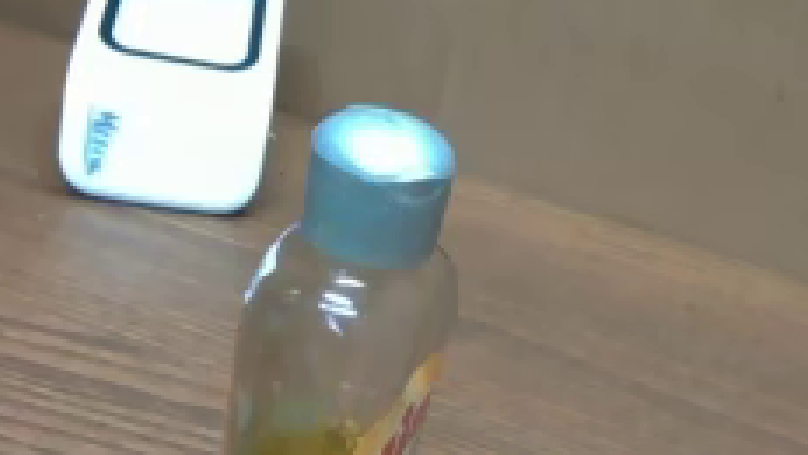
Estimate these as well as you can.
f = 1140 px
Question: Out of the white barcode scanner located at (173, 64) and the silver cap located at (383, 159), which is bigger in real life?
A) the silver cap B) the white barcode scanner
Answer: B

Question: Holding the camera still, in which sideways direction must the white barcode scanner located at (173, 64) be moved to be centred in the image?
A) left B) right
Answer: B

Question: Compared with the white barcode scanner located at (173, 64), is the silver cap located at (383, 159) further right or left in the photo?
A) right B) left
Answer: A

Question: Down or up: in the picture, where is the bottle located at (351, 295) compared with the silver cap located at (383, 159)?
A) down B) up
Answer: A

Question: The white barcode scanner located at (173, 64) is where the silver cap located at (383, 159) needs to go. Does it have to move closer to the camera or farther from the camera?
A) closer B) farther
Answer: B

